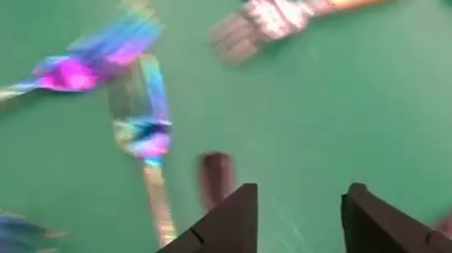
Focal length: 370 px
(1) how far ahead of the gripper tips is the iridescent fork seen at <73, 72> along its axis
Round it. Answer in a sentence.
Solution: Counting only the direction the gripper points, the iridescent fork seen at <73, 72> is ahead of the jaw tips by 10 centimetres.
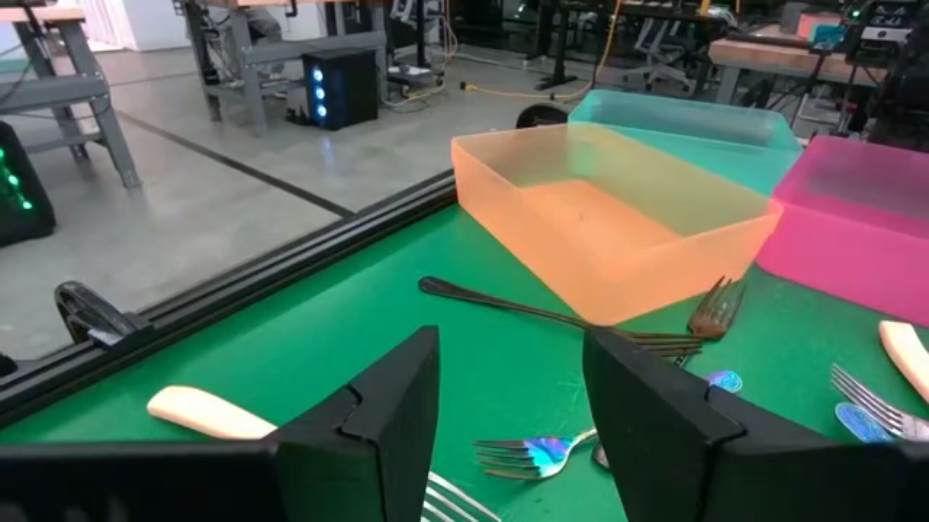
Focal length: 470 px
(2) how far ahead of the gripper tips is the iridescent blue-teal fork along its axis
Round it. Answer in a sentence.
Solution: Counting only the direction the gripper points, the iridescent blue-teal fork is ahead of the jaw tips by 10 centimetres.
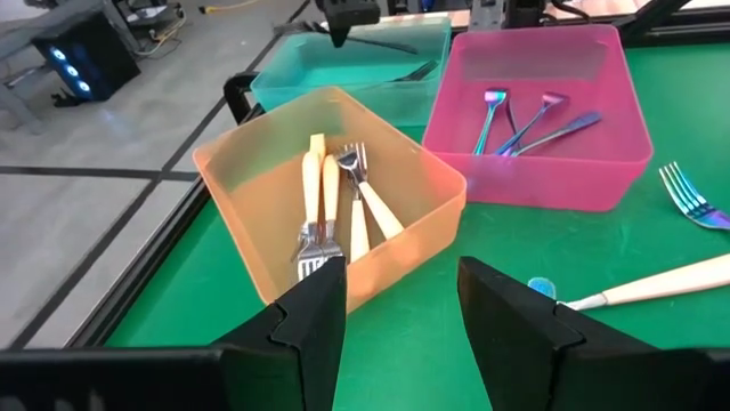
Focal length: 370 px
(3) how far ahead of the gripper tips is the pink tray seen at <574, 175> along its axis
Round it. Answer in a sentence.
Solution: Counting only the direction the gripper points, the pink tray is ahead of the jaw tips by 21 centimetres.
